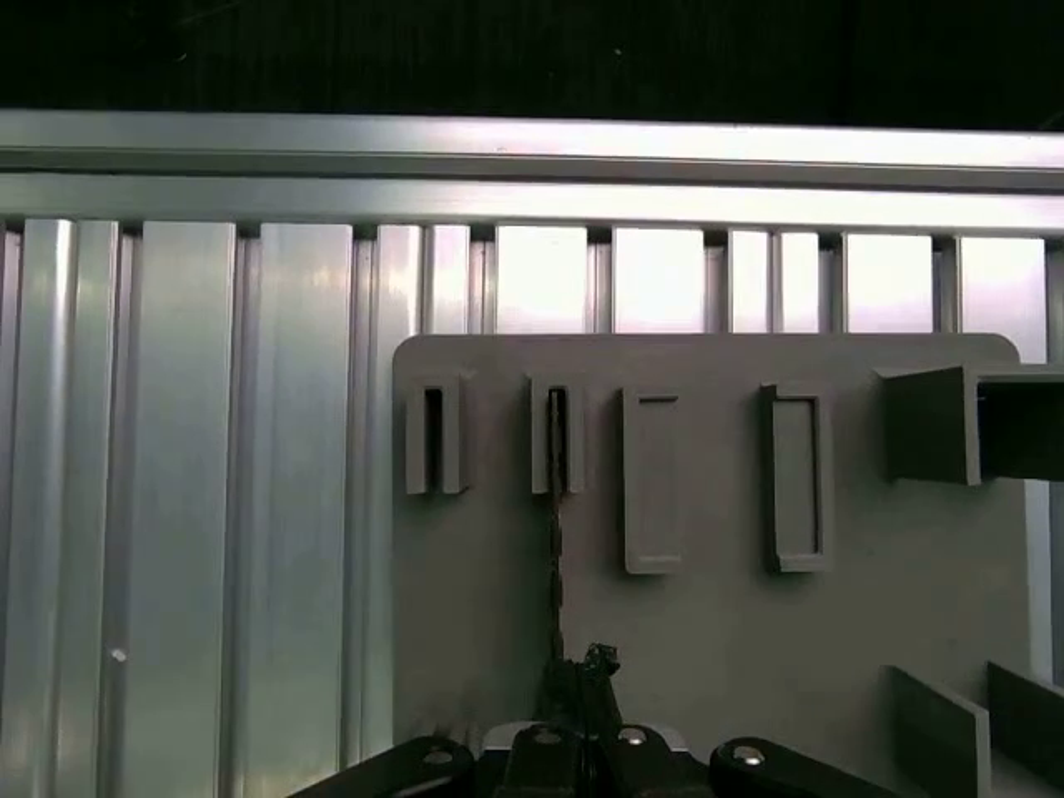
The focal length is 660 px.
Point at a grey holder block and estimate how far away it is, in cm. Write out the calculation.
Location: (795, 411)
Opposite edges: (798, 384), (798, 571)
Size in the image = 571 - 384 = 187 px
Physical size ≈ 5.7 cm
Distance from the camera = focal length · physical size / size in the image = 660 · 5.7 / 187 = 20.1 cm
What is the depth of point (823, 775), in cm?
10.1
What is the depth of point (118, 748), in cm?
21.4
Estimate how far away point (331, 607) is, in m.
0.215
